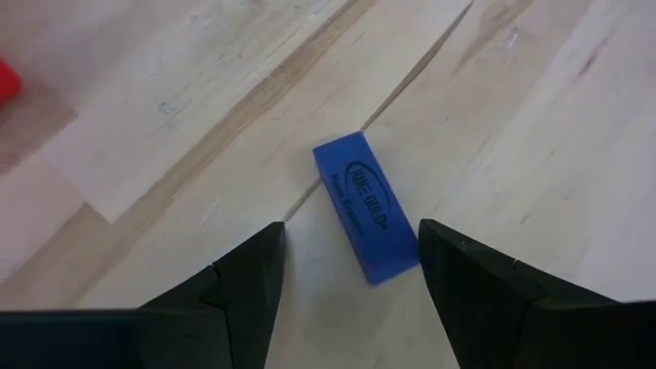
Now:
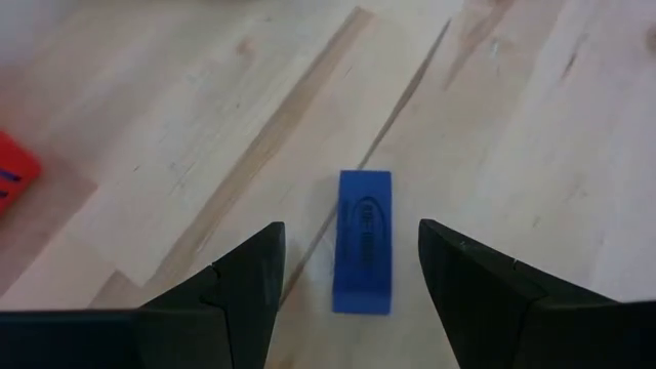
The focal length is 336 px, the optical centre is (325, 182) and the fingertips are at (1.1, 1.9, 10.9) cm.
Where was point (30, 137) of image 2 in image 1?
[14, 55]
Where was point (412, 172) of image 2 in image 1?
[408, 151]
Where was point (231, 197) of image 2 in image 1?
[218, 147]
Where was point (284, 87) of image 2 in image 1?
[291, 43]
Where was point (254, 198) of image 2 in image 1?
[242, 151]
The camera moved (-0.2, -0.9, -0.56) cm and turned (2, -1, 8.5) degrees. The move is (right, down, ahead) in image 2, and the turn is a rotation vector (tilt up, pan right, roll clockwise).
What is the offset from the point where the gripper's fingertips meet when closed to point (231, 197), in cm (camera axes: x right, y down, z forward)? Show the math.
In image 1: (218, 147)
Lens distortion: small
Without the rotation = (218, 147) rotated by (-2, 1, -8.5) degrees = (222, 175)
Parallax in y = 175 - 197 = -22 px
Pixels from centre = 175 - 182 = -7 px
Depth = (focal length · move down - pixels from centre · move ahead) / parallax = (336 · (-0.9) - (-7) · (-0.56)) / (-22) = (-302.4 - 3.92) / (-22) = -306.32 / (-22) = 13.9 cm
Right of the camera = (x - centre x) · depth / focal length = (231 - 325) · 13.9 / 336 = -3.9 cm
Down from the camera = (y - centre y) · depth / focal length = (197 - 182) · 13.9 / 336 = 0.6 cm
Offset = (right, down, depth) - fingertips = (-3.9, 0.6, 13.9) - (1.1, 1.9, 10.9) = (-5.0, -1.3, 3.0) cm
Between the fingers? no
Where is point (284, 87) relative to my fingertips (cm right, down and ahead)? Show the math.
In image 1: (291, 43)
Lens distortion: small
Without the rotation = (291, 43) rotated by (-2, 1, -8.5) degrees = (278, 63)
Parallax in y = 63 - 87 = -24 px
Pixels from centre = 63 - 182 = -119 px
Depth = (focal length · move down - pixels from centre · move ahead) / parallax = (336 · (-0.9) - (-119) · (-0.56)) / (-24) = (-302.4 - 66.64) / (-24) = -369.04 / (-24) = 15.4 cm
Right of the camera = (x - centre x) · depth / focal length = (284 - 325) · 15.4 / 336 = -1.9 cm
Down from the camera = (y - centre y) · depth / focal length = (87 - 182) · 15.4 / 336 = -4.4 cm
Offset = (right, down, depth) - fingertips = (-1.9, -4.4, 15.4) - (1.1, 1.9, 10.9) = (-3.0, -6.3, 4.5) cm
Between the fingers? no
